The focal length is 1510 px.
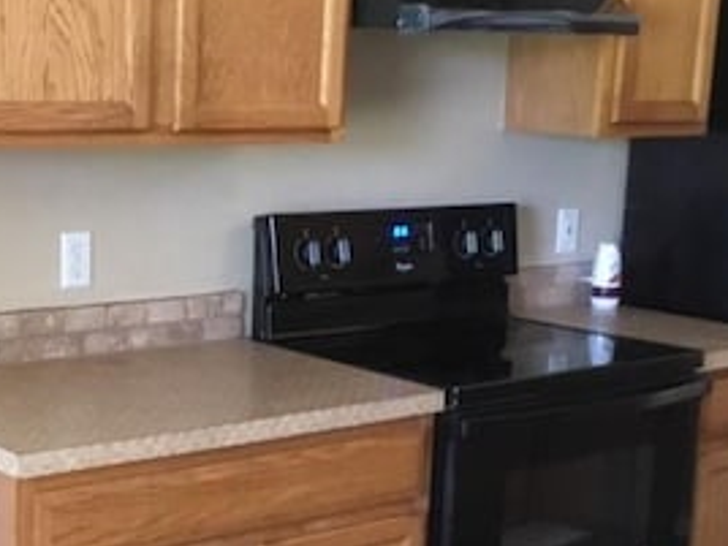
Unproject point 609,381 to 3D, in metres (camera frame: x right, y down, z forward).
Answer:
(0.48, 0.22, 3.05)

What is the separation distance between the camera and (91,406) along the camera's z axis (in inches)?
99.5

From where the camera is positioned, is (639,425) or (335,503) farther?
(639,425)

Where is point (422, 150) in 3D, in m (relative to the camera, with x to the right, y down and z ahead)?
(0.13, -0.28, 3.52)

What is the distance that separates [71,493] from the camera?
7.50 feet

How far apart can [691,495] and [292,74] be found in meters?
1.28

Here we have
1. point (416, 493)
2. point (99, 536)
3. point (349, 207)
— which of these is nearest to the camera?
point (99, 536)

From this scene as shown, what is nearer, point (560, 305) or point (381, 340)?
point (381, 340)

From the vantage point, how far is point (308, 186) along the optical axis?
10.9ft

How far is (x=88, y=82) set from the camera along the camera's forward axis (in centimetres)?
256

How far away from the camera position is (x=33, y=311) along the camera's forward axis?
2.87m

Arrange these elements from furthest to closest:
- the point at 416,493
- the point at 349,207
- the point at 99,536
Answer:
the point at 349,207 > the point at 416,493 > the point at 99,536

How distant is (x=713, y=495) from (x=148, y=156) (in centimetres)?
147

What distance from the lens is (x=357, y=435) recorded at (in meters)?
2.66

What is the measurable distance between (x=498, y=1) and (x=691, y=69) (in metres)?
0.71

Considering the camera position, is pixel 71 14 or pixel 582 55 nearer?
pixel 71 14

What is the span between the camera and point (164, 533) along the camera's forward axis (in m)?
2.41

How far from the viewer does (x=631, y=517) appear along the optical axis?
3185 mm

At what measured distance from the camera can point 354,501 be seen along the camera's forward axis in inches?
106

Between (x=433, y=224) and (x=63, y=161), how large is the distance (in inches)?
37.1

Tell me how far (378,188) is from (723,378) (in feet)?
2.83

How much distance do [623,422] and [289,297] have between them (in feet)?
2.39

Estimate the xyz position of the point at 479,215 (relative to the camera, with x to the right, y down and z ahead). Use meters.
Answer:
(0.26, -0.13, 3.58)
